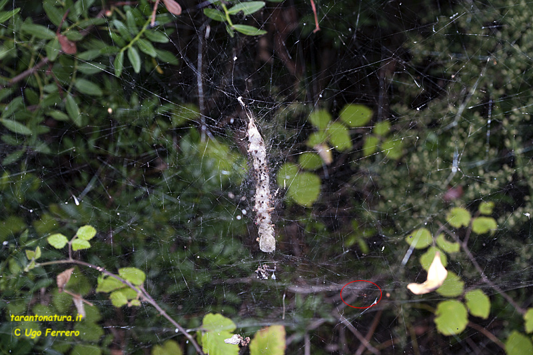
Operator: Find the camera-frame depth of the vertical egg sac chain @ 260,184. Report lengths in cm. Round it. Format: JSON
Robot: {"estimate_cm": 21}
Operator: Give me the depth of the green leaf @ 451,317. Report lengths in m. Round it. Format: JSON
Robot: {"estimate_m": 0.22}
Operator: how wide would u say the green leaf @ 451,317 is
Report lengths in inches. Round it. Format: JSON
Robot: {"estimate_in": 1}
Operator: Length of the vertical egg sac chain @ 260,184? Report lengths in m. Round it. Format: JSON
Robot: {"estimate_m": 0.11}
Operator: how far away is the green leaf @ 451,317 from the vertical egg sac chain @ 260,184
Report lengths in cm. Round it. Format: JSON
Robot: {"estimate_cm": 17}
